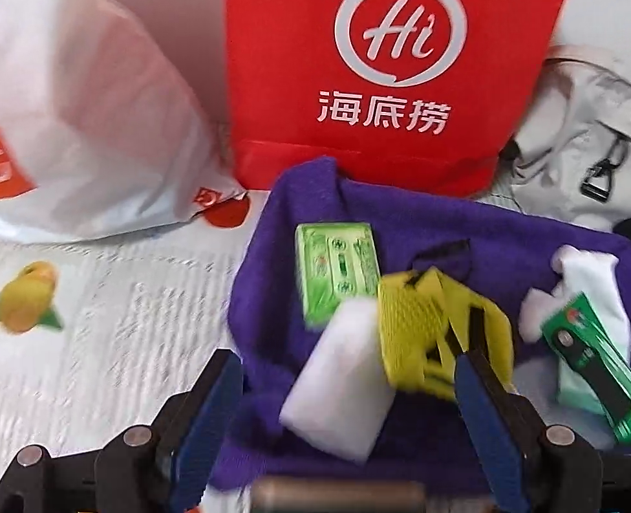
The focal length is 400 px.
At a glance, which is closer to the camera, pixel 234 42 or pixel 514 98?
pixel 234 42

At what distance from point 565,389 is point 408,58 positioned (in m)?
0.26

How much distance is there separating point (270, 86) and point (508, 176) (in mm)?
267

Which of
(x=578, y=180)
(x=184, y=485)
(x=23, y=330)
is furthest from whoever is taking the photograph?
(x=578, y=180)

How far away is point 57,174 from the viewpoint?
201 mm

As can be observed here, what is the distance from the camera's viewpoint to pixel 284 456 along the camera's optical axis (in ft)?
0.58

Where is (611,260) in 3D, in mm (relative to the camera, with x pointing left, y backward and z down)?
(-232, -250, 3)

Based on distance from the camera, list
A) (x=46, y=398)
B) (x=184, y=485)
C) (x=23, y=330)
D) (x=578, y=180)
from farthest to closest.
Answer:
1. (x=578, y=180)
2. (x=23, y=330)
3. (x=46, y=398)
4. (x=184, y=485)

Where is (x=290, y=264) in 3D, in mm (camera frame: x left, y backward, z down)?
(17, -268, 6)

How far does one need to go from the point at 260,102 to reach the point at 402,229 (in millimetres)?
147

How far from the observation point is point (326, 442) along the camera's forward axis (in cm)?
18.5

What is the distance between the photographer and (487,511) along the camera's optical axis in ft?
0.64

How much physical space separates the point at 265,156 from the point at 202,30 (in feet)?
0.43

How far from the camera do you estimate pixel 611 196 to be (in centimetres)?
27.7

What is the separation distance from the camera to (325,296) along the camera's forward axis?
0.815ft

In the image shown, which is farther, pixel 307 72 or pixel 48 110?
pixel 307 72

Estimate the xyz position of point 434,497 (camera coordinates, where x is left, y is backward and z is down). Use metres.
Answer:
(-0.069, -0.200, 0.146)

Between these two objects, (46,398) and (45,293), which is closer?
(46,398)

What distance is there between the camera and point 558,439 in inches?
2.64

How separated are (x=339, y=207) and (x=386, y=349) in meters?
0.14

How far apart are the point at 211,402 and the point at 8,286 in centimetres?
27.7

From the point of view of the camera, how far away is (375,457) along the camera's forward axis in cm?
19.8

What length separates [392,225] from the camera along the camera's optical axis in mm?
308
